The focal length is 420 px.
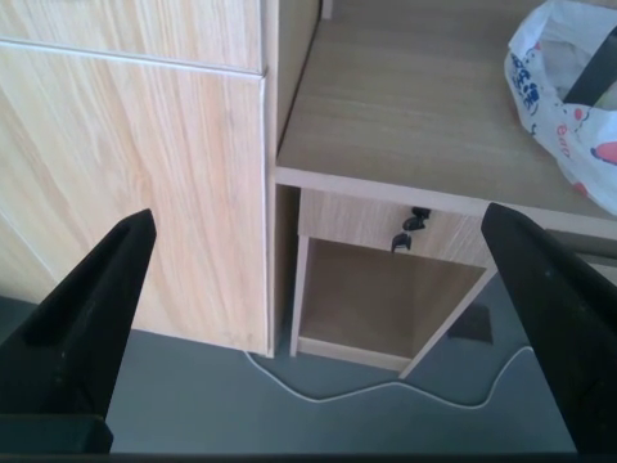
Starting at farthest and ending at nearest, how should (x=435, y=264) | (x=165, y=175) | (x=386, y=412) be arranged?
(x=386, y=412), (x=435, y=264), (x=165, y=175)

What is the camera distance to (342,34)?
652mm

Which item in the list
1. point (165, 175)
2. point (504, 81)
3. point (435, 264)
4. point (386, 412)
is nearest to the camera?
point (165, 175)

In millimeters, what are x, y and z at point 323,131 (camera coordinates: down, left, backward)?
(-122, -17, -524)

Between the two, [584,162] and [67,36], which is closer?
[67,36]

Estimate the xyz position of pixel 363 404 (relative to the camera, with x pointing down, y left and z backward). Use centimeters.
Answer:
(41.0, -12.8, -101.2)

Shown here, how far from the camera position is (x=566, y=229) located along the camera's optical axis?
1.640 ft

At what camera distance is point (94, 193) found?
1.866 ft

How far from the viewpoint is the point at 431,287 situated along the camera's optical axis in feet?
2.986

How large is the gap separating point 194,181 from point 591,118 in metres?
0.432

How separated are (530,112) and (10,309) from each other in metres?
1.206

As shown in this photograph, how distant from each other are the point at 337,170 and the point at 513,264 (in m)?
0.377

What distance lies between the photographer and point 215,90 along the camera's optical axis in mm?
418

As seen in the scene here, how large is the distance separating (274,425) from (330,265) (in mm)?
397

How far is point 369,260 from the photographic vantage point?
1.093 meters

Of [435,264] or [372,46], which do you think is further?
[435,264]

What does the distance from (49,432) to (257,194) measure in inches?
18.66

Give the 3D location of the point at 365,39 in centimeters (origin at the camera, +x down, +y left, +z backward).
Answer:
(-28.9, -8.5, -64.9)

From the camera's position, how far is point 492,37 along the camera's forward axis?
0.677 meters

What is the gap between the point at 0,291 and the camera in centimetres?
92.0

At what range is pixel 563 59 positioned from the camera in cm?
61.7

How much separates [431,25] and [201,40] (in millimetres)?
451

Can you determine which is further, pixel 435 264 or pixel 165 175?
pixel 435 264
